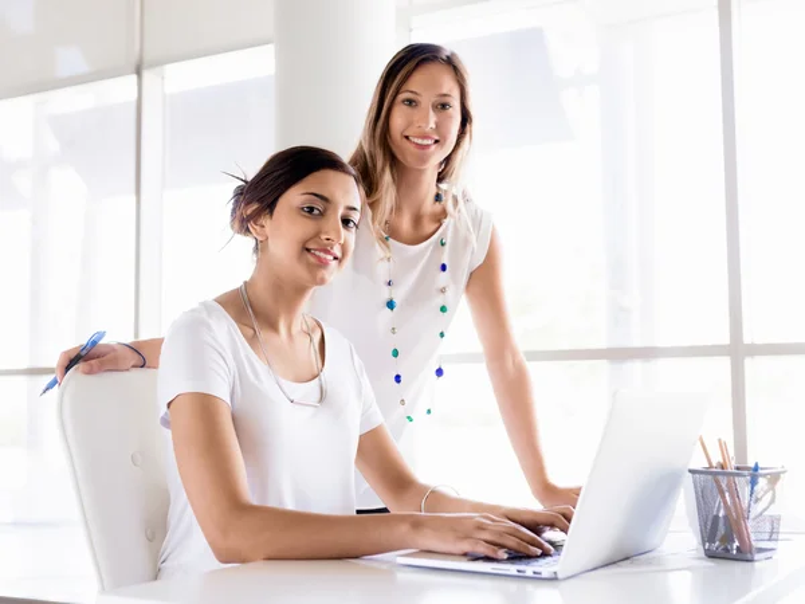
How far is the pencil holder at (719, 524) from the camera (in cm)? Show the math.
Endpoints: (688, 471), (786, 471)
True size: about 12.0 cm
Size in pixels = 786 - 688 = 98 px
Focal length: about 950 px
Distance from the camera = focal length * true size / size in pixels = 950 * 12.0 / 98 = 116.3 cm
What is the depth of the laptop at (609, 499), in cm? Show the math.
Endpoints: (468, 572), (706, 395)
True size: about 33.2 cm
Size in pixels = sqrt((706 - 468)^2 + (572 - 395)^2) = 297 px
Distance from the camera = focal length * true size / size in pixels = 950 * 33.2 / 297 = 106.2 cm
